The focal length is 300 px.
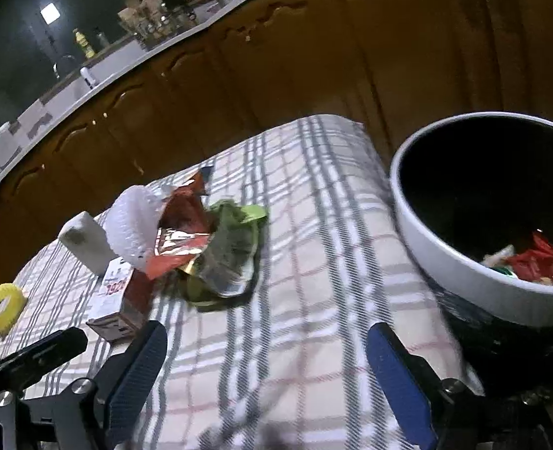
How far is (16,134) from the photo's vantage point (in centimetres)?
121.8

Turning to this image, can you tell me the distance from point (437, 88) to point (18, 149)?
201.1cm

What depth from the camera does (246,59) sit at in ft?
3.758

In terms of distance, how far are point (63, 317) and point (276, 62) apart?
1035 millimetres

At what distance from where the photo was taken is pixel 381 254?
0.535 feet

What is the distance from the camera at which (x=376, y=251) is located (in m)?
0.165

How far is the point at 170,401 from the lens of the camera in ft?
0.510

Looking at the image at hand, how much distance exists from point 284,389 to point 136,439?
108 mm

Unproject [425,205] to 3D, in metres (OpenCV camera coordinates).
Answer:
(0.110, -0.016, 0.203)

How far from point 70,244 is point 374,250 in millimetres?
299

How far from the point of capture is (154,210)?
237mm

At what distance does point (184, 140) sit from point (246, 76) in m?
0.434

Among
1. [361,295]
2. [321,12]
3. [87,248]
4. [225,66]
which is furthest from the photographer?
[225,66]

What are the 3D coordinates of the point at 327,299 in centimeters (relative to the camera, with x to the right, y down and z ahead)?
(3.0, 4.2, 16.9)

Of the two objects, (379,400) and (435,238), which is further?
(435,238)

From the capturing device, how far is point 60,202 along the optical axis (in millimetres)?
1172

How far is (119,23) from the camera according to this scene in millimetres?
1341

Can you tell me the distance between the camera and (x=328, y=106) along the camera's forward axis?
945 mm

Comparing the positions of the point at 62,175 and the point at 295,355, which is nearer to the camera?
the point at 295,355

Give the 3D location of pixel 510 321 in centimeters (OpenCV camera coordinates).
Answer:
(11.4, 4.4, 10.7)

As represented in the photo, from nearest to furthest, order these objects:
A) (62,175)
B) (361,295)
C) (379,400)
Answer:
(379,400) < (361,295) < (62,175)

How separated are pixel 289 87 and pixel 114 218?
3.273 ft

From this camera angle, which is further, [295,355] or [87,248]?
[87,248]
